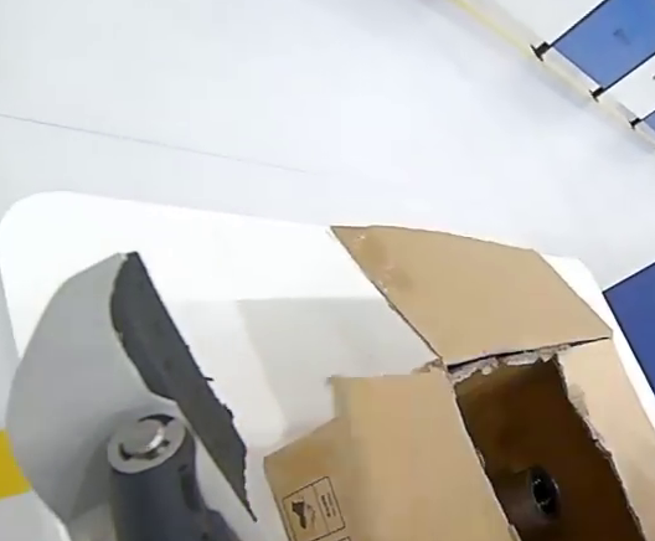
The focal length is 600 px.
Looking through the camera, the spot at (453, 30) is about 346.2 centimetres away.
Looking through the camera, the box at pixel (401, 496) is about 32.0 centimetres away.
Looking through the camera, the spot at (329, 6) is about 247.2 centimetres away.
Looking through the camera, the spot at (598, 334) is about 51.3 centimetres away.
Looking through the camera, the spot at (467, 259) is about 44.6 centimetres away.
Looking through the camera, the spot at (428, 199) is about 225.3 centimetres away.
